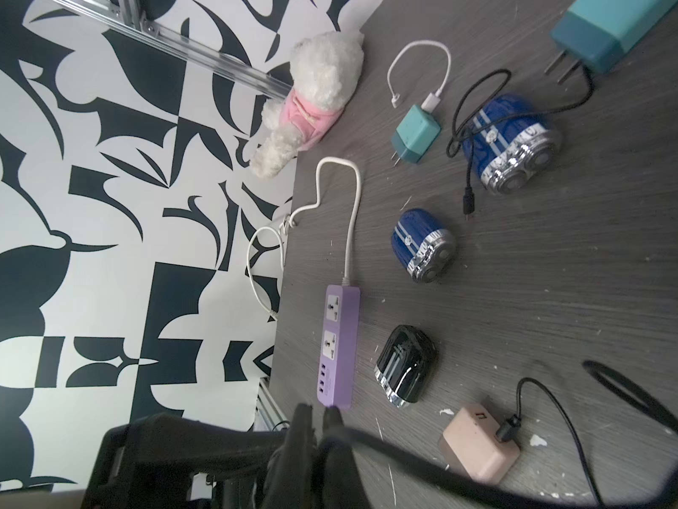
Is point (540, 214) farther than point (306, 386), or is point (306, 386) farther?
point (306, 386)

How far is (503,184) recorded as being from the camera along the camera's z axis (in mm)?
223

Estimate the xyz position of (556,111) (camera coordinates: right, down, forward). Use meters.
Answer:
(0.164, -0.100, 0.221)

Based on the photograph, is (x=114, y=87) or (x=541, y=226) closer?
(x=541, y=226)

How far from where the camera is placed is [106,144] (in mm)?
606

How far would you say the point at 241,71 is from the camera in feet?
2.36

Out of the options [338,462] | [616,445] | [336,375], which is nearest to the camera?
[338,462]

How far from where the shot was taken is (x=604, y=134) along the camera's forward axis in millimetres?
196

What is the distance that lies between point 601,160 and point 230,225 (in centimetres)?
70.8

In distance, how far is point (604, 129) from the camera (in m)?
0.20

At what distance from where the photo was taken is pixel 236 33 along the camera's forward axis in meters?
0.64

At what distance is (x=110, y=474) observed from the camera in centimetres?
13.4

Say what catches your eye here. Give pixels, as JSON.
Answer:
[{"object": "cable", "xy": [421, 462]}]

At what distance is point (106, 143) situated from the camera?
1.987 feet

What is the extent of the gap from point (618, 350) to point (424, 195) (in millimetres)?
210

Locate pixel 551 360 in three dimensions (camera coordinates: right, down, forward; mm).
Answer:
(149, 69, 204)

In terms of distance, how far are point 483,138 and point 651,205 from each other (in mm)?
109

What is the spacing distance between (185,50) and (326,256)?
0.58 metres
